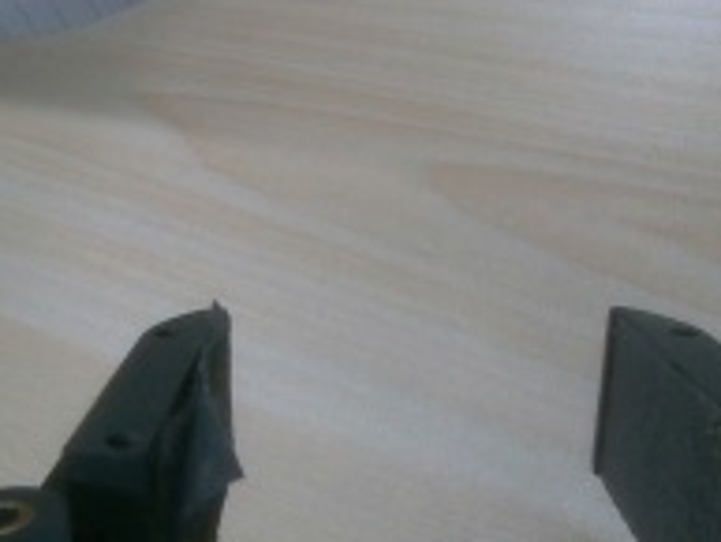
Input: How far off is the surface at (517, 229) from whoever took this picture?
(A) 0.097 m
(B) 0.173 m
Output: B
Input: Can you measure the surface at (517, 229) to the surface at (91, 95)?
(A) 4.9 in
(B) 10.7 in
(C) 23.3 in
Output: A
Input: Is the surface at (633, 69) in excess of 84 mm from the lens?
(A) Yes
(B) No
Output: A
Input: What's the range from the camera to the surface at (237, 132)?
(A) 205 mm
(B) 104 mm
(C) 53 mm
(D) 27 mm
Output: A
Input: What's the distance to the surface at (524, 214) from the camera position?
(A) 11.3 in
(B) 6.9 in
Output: B
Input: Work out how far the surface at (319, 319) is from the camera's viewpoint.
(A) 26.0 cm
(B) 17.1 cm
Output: B
